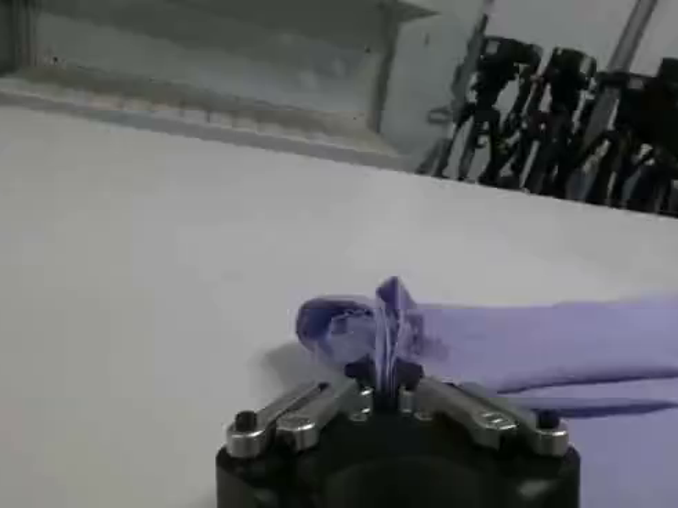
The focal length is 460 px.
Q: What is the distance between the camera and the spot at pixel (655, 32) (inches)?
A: 70.7 in
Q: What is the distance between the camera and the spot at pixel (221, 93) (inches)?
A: 50.6 in
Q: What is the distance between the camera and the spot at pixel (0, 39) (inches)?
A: 40.3 in
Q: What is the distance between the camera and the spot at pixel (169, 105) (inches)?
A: 41.0 in
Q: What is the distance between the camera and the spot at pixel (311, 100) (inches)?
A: 53.3 in
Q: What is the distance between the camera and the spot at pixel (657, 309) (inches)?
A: 15.3 in
